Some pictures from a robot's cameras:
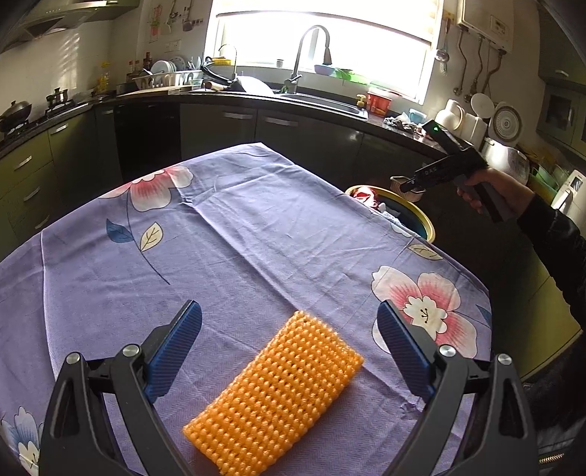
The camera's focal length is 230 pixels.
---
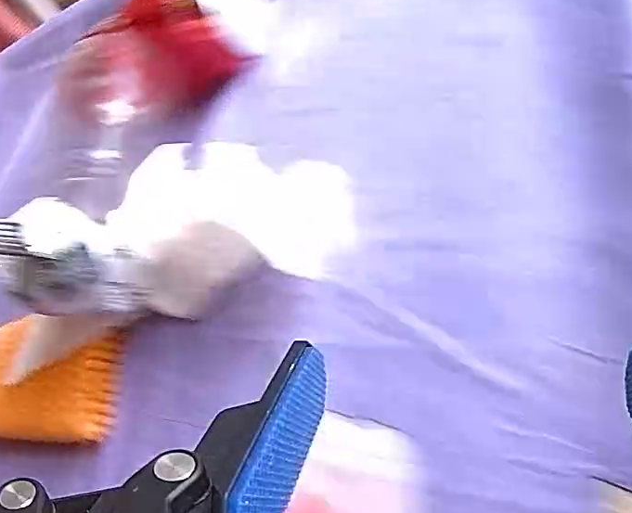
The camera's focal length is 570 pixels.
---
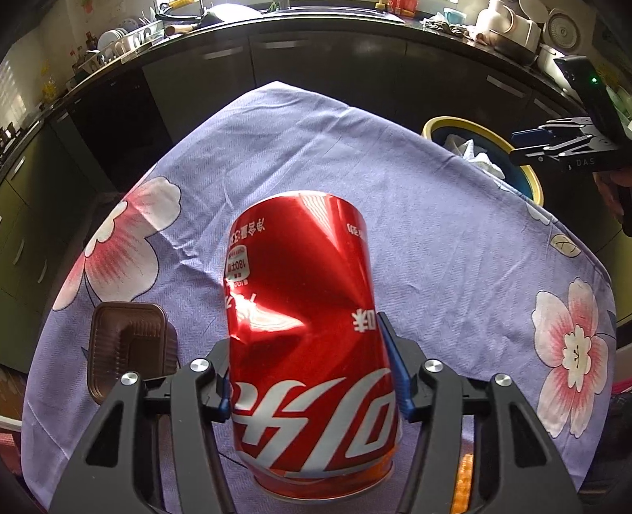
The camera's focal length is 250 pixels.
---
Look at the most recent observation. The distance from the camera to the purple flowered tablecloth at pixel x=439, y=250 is 168 mm.
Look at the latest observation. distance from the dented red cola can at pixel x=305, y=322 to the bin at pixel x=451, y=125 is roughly 451 mm
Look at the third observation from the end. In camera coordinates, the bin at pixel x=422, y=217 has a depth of 515 mm.
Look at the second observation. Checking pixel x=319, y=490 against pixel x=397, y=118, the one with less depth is pixel x=319, y=490.
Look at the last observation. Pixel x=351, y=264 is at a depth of 90 mm.
